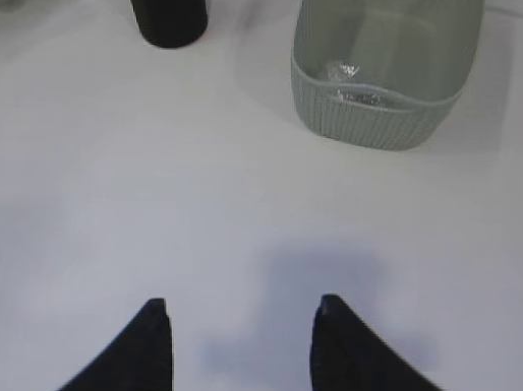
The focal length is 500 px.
The basket at <394, 125> lies roughly 0.36 metres from the fingertips.
